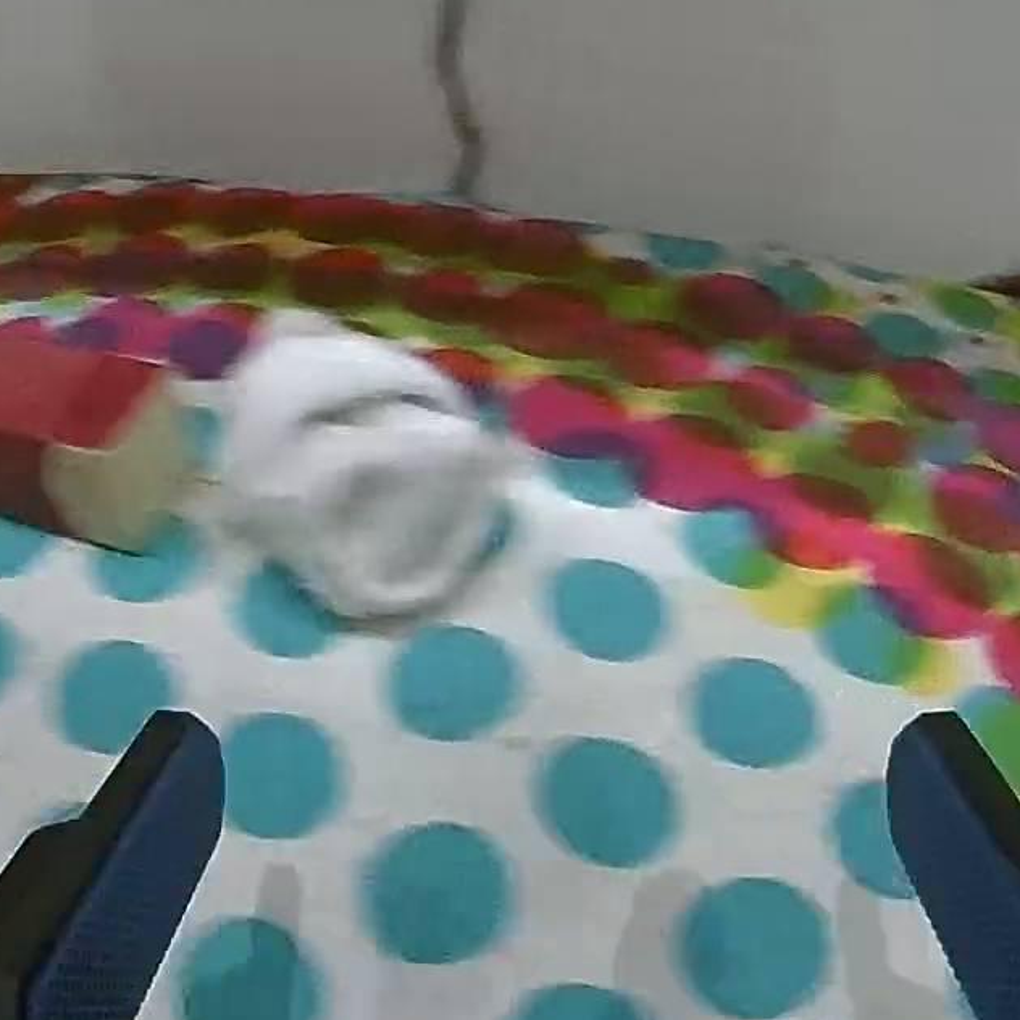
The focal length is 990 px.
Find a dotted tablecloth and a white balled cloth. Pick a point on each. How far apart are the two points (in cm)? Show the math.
Dotted tablecloth: at (559, 817), depth ≈ 15.5 cm
White balled cloth: at (365, 478), depth ≈ 16.8 cm
Difference in the image plane ≈ 6.4 cm
Depth difference = 16.8 − 15.5 = 1.3 cm
Distance = √(difference in the image plane² + depth difference²) = √(6.4² + 1.3²) = 6.5 cm
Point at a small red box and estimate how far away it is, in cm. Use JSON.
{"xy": [26, 438], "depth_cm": 17.0}
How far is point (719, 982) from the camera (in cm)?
13.5
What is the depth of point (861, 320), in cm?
27.1
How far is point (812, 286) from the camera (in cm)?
28.2
